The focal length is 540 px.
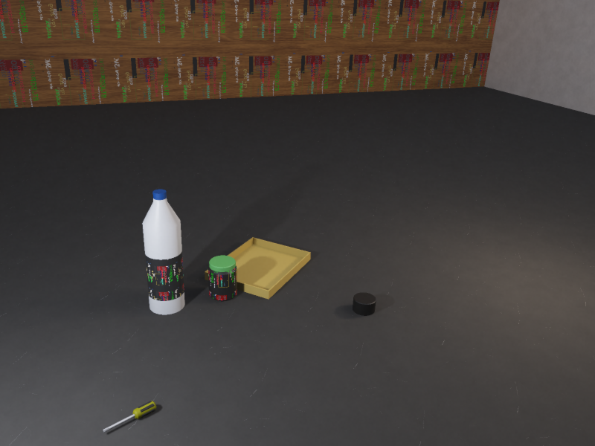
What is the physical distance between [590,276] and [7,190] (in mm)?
2047

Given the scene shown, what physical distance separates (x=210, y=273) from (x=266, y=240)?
1.292 ft

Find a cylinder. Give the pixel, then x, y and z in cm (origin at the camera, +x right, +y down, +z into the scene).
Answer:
(364, 304), at (16.8, 20.5, 136.3)

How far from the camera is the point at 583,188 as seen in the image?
2345 mm

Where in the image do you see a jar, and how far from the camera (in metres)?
(222, 278), 1.379 metres

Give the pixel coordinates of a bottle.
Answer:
(163, 256)

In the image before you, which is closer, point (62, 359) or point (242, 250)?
point (62, 359)

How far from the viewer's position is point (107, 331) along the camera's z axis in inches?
50.15

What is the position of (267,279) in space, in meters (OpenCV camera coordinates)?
(-0.084, 0.159, 1.518)

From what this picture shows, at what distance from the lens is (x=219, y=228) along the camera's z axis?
182.3 centimetres

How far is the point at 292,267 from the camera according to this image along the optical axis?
1.591 meters

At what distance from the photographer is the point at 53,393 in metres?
1.081

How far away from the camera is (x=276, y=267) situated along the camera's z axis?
1583mm

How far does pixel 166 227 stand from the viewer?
1258 mm

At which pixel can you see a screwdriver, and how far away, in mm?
(137, 413), 1017 mm

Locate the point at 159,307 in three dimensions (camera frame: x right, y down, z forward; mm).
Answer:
(-341, 209, 1340)

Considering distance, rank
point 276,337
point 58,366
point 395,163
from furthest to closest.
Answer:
point 395,163
point 276,337
point 58,366

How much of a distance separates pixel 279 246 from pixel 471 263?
0.595 metres

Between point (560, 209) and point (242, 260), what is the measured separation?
1.298 meters

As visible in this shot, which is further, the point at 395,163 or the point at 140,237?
the point at 395,163

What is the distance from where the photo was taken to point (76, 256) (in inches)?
63.09
